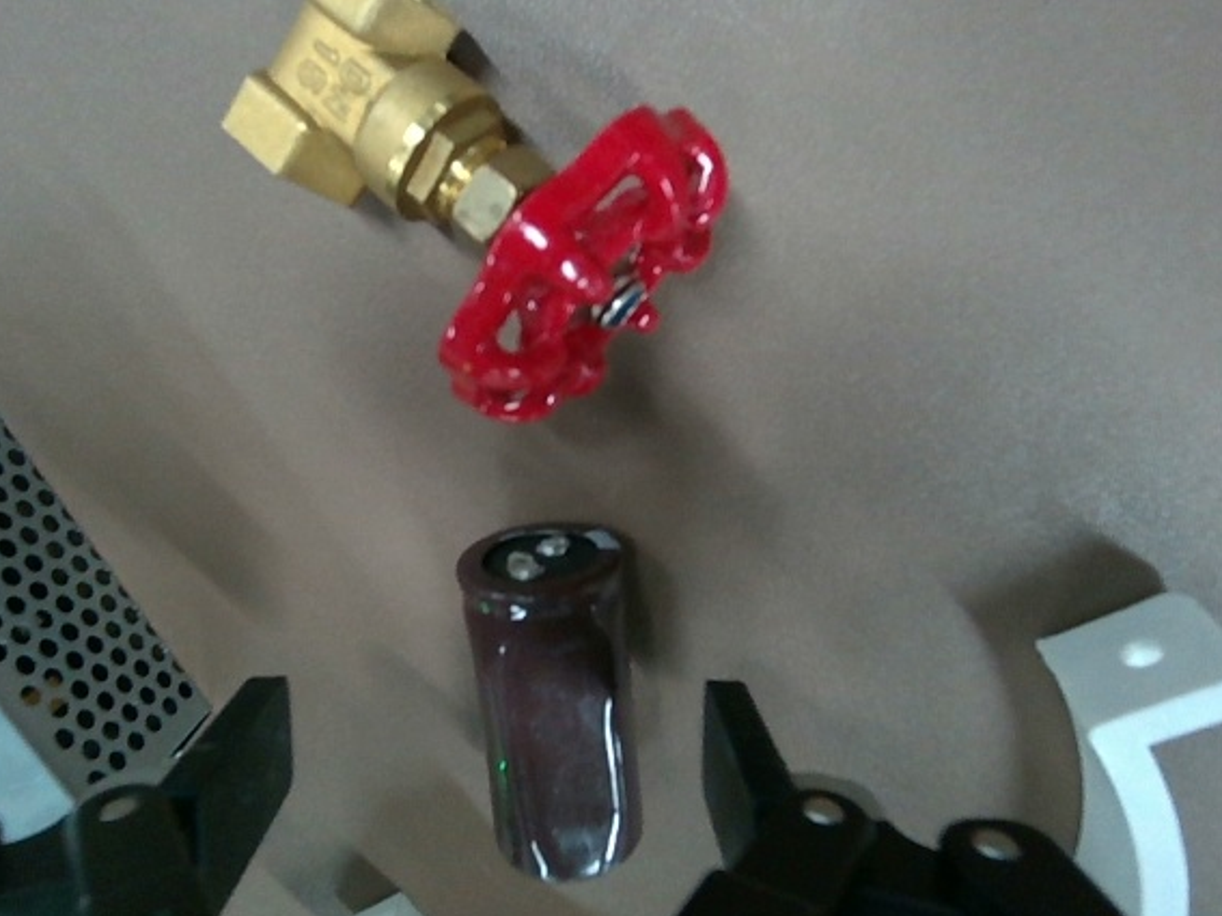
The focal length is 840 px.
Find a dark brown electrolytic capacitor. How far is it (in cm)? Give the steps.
Pixel: (550, 705)
Endpoints: (539, 523), (560, 883)
Span in pixels = √((560 - 539)² + (883 - 523)²) = 361 px
True span ≈ 6.5 cm
Distance = focal length · true span / span in pixels = 840 · 6.5 / 361 = 15.1 cm
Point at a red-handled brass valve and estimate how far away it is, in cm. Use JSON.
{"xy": [585, 261], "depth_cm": 10.2}
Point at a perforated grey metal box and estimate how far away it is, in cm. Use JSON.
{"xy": [5, 565], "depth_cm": 16.6}
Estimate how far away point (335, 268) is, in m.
0.156
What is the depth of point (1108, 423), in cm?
14.1
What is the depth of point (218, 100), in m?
0.150
